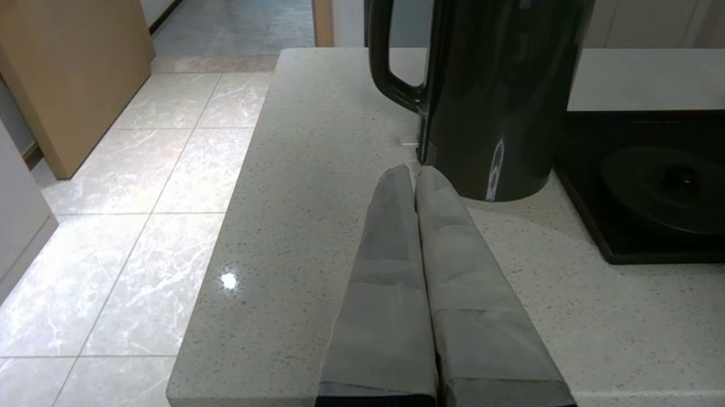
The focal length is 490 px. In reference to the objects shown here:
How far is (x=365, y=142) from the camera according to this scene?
568 millimetres

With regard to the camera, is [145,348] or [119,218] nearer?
[145,348]

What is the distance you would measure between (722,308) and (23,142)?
2.240m

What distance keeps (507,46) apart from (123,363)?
134.9 centimetres

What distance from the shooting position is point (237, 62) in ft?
9.887

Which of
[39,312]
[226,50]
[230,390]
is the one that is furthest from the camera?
[226,50]

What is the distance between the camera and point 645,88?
0.673 meters

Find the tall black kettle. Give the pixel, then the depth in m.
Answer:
[503,61], 0.395 m

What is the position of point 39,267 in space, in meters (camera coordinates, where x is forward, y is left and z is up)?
(1.622, 1.076, -0.215)

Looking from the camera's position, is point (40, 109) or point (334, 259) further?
point (40, 109)

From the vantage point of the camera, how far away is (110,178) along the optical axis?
2.031 meters

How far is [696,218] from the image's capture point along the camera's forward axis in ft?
1.406

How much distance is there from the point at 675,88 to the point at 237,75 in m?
2.555

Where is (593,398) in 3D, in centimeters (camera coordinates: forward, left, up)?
(32.3, -15.5, -13.1)

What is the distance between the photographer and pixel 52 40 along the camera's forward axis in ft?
6.270

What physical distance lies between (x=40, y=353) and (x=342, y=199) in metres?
1.322

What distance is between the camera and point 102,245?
67.23 inches

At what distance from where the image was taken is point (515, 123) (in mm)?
428
